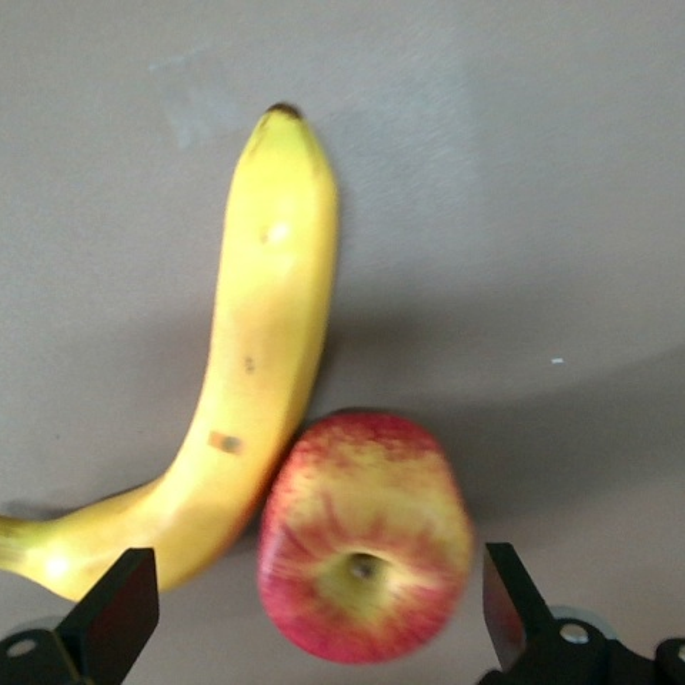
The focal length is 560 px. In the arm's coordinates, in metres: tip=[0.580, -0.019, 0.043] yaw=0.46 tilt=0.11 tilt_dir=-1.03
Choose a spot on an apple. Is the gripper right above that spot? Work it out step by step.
Apple: pixel (364, 535)
Where the gripper would land: (323, 557)
Offset right in the image ≈ 0.012 m
Offset up in the image ≈ 0.012 m
Image right, in the arm's axes = (cos(yaw), sin(yaw)) = (cos(0.46), sin(0.46)) = (0.896, 0.444)
Image up, in the arm's axes = (-sin(yaw), cos(yaw)) = (-0.444, 0.896)
Move = offset right × image right + offset up × image up = 0.012 × (0.896, 0.444) + 0.012 × (-0.444, 0.896) = (0.005, 0.016) m
Target = tip + move = (0.580, -0.019) + (0.005, 0.016) = (0.585, -0.003) m
Distance to move = √(0.005² + 0.016²) = 0.017 m
Lined up (within 0.02 m)? 0.017 < 0.02, so yes
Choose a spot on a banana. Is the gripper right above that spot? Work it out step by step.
Banana: pixel (240, 386)
Where the gripper would land: (323, 557)
Offset right in the image ≈ -0.025 m
Offset up in the image ≈ 0.048 m
Image right, in the arm's axes = (cos(yaw), sin(yaw)) = (cos(0.46), sin(0.46)) = (0.896, 0.444)
Image up, in the arm's axes = (-sin(yaw), cos(yaw)) = (-0.444, 0.896)
Move = offset right × image right + offset up × image up = -0.025 × (0.896, 0.444) + 0.048 × (-0.444, 0.896) = (-0.044, 0.032) m
Target = tip + move = (0.580, -0.019) + (-0.044, 0.032) = (0.536, 0.013) m
Distance to move = √((-0.044)² + 0.032²) = 0.054 m
Lined up (within 0.02 m)? 0.054 ≥ 0.02, so no
